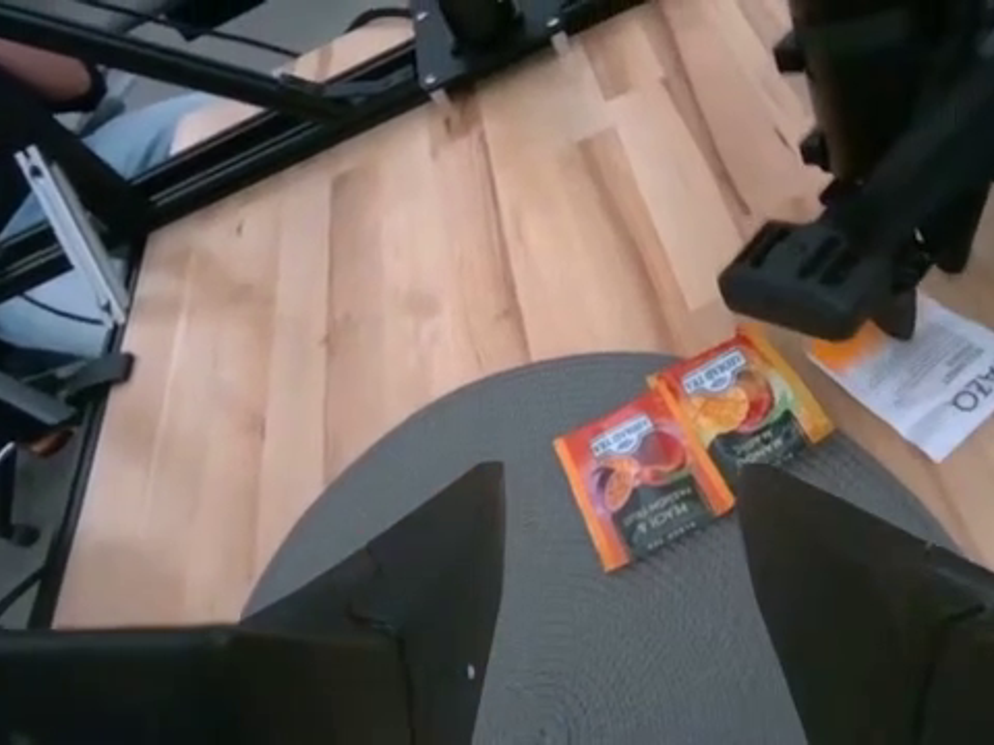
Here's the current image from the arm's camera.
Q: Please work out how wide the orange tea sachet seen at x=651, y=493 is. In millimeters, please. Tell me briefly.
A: To fit around the orange tea sachet seen at x=651, y=493, the fingers should spread 64 mm.
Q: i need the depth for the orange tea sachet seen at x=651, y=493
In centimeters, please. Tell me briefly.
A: The range from the camera to the orange tea sachet seen at x=651, y=493 is 31.2 cm.
